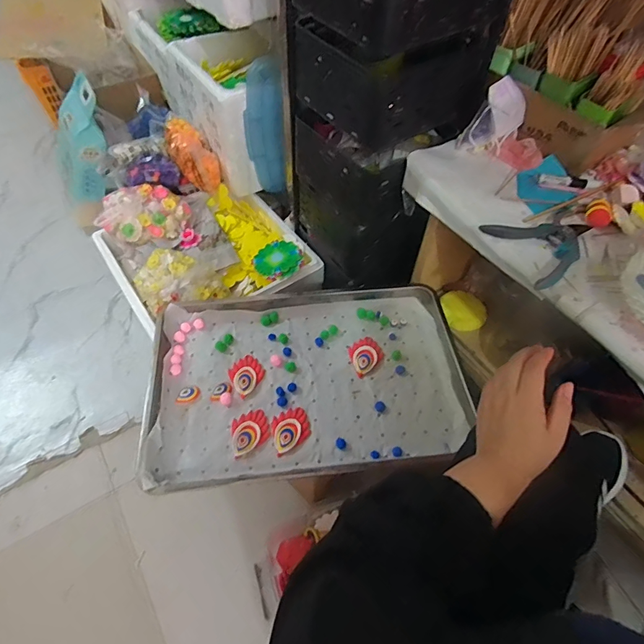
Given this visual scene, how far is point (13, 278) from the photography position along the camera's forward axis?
136.8 centimetres

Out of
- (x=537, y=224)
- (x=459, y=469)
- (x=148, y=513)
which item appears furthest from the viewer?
(x=148, y=513)

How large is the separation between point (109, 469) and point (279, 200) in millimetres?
880

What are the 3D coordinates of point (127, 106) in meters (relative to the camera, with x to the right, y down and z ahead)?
(-0.639, -0.709, 1.403)

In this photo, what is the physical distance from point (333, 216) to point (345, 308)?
0.23m

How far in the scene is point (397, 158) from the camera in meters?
0.94

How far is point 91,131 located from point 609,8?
131.8cm

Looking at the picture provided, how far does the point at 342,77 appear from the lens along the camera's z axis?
73.7 centimetres

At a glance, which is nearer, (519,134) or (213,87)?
(519,134)

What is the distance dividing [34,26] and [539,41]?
1.90m

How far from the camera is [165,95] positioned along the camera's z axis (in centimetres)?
155.1

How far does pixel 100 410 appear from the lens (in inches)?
43.26

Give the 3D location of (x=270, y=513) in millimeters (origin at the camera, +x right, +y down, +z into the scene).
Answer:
(-113, 419, 938)

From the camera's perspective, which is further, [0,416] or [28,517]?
[0,416]

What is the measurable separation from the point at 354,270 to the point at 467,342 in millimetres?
321

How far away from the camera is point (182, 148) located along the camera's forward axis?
117.4 cm

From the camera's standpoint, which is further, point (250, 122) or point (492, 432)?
point (250, 122)

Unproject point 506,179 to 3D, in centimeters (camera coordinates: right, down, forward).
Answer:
(34.9, -27.0, 80.8)

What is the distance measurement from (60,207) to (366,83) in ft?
4.41

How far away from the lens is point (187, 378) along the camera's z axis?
0.85 metres

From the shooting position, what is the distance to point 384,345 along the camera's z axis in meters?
0.91

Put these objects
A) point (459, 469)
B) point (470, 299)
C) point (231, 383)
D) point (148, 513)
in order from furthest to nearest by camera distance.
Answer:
1. point (470, 299)
2. point (148, 513)
3. point (231, 383)
4. point (459, 469)

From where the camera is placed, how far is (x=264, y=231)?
122.0cm
